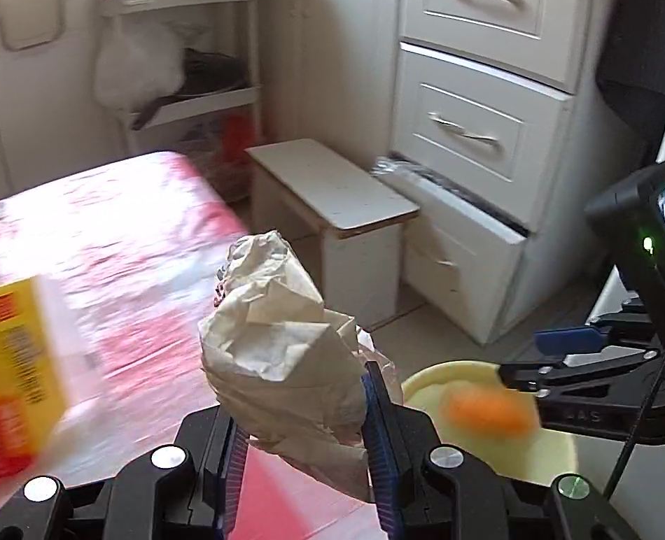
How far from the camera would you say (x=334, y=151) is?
3.125ft

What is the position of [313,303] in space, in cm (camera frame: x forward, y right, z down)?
(9.3, -0.4, 0.7)

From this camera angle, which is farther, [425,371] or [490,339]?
[490,339]

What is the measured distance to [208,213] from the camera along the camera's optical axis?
0.356 metres

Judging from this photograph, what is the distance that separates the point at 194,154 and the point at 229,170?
11.5 centimetres

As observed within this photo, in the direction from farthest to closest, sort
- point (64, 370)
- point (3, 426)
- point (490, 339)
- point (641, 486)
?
point (490, 339)
point (641, 486)
point (64, 370)
point (3, 426)

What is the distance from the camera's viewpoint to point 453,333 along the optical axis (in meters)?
0.848

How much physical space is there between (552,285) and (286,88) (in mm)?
767

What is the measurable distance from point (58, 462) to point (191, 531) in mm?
160

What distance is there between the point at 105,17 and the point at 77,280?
0.846 meters

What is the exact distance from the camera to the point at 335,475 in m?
0.084

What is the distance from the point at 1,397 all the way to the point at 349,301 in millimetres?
654

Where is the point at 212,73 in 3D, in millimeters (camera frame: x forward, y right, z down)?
(976, -295, -494)

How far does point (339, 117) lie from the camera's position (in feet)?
2.935

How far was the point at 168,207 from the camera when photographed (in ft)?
1.188

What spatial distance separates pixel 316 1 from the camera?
798mm

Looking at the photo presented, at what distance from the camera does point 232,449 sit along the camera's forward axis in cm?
8.1

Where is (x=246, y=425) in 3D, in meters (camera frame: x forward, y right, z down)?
(0.085, -0.017, 0.032)

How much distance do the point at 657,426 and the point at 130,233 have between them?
14.46 inches

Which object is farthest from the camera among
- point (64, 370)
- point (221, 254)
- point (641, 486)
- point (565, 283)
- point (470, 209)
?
point (565, 283)

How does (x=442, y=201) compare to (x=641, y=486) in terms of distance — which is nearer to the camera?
(x=641, y=486)

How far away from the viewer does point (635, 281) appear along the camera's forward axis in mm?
136

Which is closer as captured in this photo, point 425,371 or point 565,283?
point 425,371
